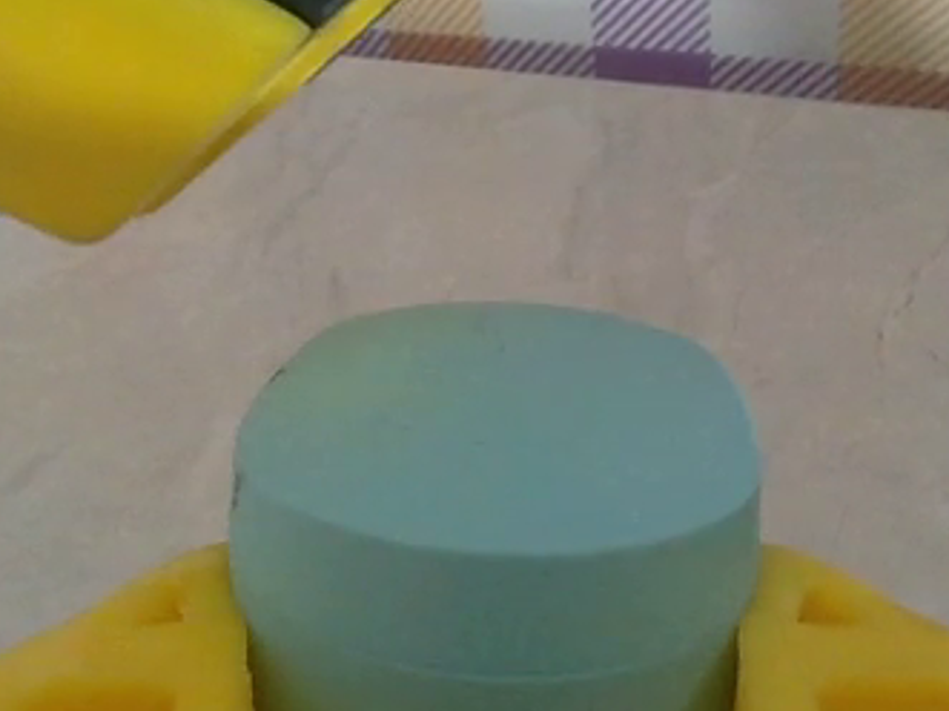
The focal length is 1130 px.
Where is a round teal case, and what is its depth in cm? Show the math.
Position in the image: (494, 503)
Endpoints: (233, 576), (755, 576)
Apparent size = 755 - 233 = 522 px
Real size ≈ 3.5 cm
Distance = focal length * real size / apparent size = 1130 * 3.5 / 522 = 7.6 cm
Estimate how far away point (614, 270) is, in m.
0.578
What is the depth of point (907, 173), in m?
0.621
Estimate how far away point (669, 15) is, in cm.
79.9
